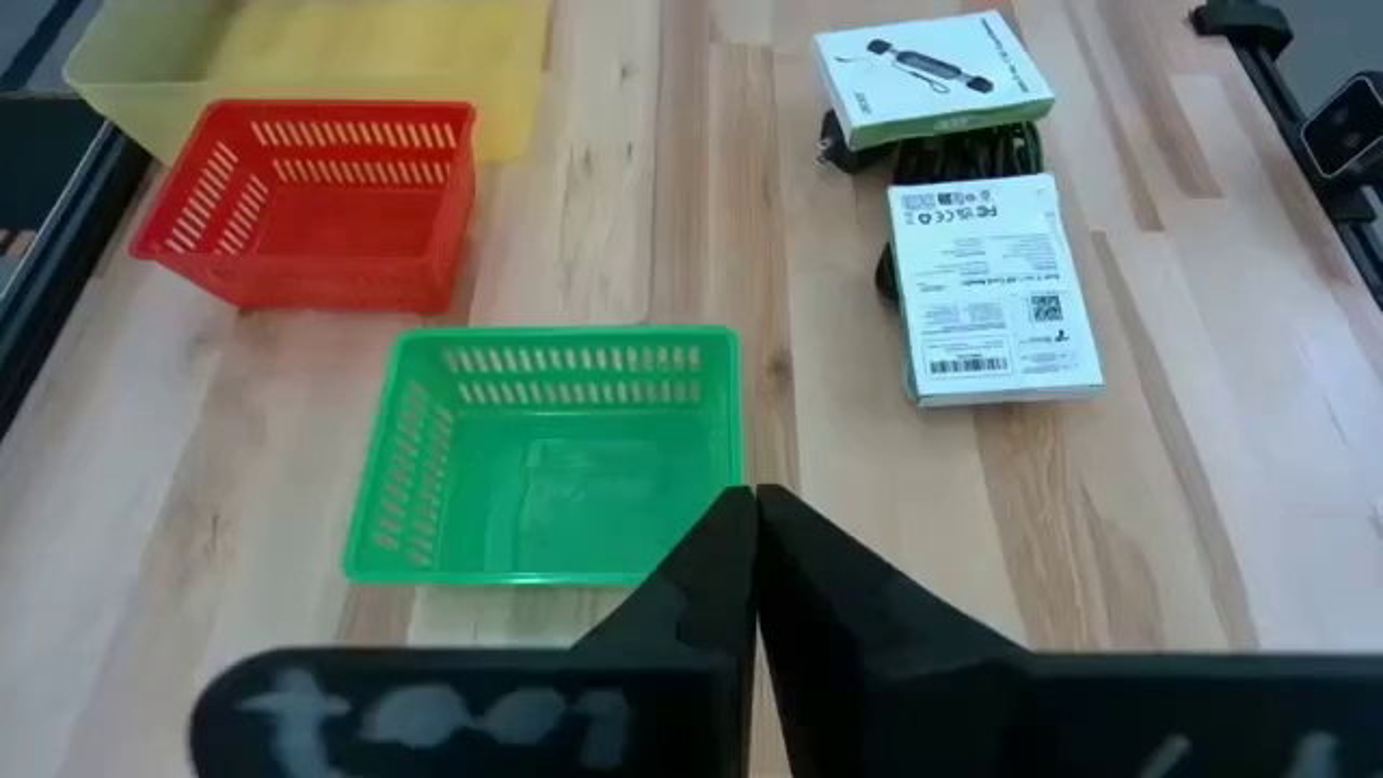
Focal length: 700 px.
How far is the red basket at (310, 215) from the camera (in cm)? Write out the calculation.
True size ≈ 11.1 cm
Opposite edges: (299, 305), (306, 102)
Size in the image = sqrt((306 - 299)^2 + (305 - 102)^2) = 203 px
Depth = focal length * true size / size in the image = 700 * 11.1 / 203 = 38.3 cm
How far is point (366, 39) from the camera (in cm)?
50.0
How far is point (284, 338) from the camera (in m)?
0.377
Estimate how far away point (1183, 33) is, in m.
0.493
